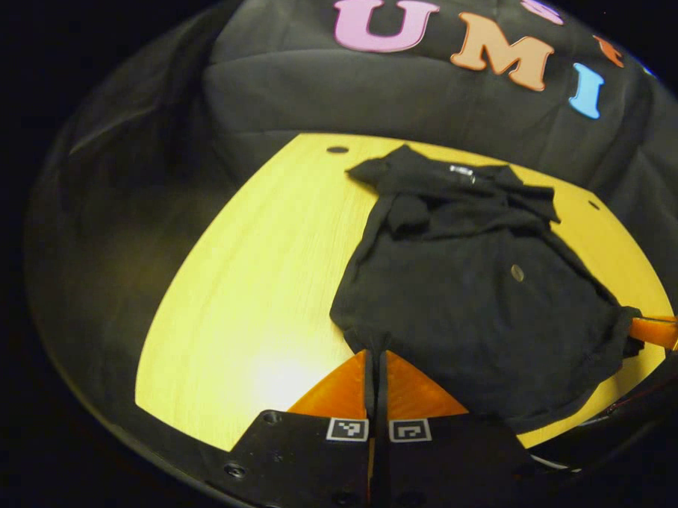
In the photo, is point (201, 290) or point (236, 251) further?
point (236, 251)

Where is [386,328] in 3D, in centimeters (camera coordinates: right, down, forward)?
(3.9, 7.4, 19.2)

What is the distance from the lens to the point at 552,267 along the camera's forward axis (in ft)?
0.742

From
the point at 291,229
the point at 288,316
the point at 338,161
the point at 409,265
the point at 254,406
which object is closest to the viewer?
the point at 254,406

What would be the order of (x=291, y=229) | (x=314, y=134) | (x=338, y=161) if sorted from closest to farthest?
(x=291, y=229) < (x=338, y=161) < (x=314, y=134)

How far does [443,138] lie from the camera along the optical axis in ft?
1.895

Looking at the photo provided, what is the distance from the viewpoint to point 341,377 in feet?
0.357

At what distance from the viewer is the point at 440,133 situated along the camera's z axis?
0.571 m

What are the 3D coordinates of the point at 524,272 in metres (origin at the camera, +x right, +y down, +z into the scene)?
(0.224, 0.026, 0.223)

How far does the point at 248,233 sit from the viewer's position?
29.1 centimetres

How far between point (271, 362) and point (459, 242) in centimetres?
25.7

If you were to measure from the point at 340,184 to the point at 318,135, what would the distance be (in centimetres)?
34.1

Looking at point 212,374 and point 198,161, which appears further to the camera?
point 198,161

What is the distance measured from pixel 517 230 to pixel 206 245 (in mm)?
427

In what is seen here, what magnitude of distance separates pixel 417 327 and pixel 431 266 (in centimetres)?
8.4

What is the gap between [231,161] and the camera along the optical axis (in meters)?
0.751

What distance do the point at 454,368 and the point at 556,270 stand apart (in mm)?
227

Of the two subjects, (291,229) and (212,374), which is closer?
(212,374)

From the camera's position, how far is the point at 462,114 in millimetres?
499

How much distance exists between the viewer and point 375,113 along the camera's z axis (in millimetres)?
578

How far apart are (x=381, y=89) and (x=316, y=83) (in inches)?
7.73

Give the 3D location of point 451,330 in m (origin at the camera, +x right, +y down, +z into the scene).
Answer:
(0.099, 0.079, 0.185)

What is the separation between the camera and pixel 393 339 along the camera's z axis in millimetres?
184
